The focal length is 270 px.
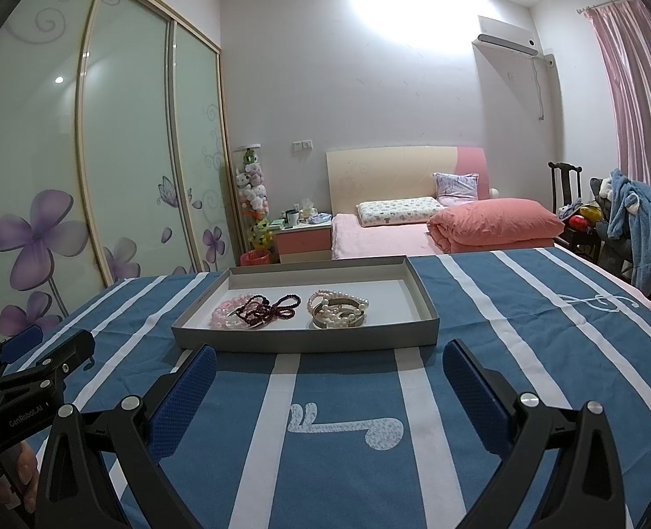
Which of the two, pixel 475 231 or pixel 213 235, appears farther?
pixel 213 235

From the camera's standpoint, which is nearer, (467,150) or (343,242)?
(343,242)

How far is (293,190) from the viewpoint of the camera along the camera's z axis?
2.350 meters

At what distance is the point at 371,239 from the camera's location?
165.3 centimetres

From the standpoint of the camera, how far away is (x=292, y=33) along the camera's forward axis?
1830mm

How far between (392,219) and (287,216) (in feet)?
2.829

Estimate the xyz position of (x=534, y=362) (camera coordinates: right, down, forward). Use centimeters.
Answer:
(22.0, 10.4, 21.3)

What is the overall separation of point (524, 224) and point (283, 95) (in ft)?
6.929

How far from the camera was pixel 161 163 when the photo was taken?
132.2cm

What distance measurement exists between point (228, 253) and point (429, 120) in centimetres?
212.0

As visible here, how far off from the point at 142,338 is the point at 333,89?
2.372 m

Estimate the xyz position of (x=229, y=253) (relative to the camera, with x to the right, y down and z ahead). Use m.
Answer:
(-0.823, -0.097, 2.252)

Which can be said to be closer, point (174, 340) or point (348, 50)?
point (174, 340)

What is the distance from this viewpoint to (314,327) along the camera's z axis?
1.118 feet

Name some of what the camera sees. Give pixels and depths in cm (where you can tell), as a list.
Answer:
- dark red bead string (271, 310)
- metal bangle (338, 312)
- shallow grey tray (304, 341): 28.6 cm
- pink bead bracelet (225, 312)

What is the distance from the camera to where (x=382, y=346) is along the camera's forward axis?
0.922 feet

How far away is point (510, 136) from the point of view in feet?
6.640

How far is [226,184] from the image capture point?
7.330 ft
